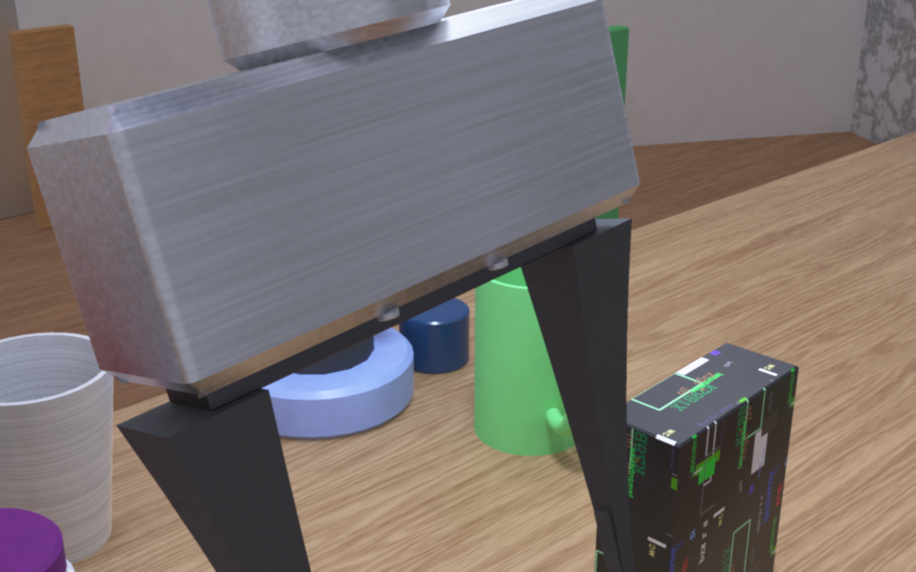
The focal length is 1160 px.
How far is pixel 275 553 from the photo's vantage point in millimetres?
240

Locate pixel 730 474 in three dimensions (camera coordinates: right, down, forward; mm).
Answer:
(108, 75, 459)

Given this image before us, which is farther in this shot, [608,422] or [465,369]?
[465,369]

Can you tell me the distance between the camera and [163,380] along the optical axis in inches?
8.62

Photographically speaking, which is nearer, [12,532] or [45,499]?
[12,532]

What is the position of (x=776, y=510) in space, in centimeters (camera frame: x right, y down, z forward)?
(13.9, 9.8, 50.5)

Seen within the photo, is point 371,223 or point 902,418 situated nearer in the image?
point 371,223

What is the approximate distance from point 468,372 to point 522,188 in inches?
22.68

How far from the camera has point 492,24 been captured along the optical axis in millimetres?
261

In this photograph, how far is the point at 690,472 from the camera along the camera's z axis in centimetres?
43.3

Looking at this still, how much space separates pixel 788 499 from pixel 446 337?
26.3 centimetres

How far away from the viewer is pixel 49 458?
589mm

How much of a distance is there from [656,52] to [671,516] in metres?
3.676

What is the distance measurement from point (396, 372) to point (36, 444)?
0.825ft

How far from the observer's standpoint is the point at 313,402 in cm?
73.4

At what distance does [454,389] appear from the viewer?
0.813 metres

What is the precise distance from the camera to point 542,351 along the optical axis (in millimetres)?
702
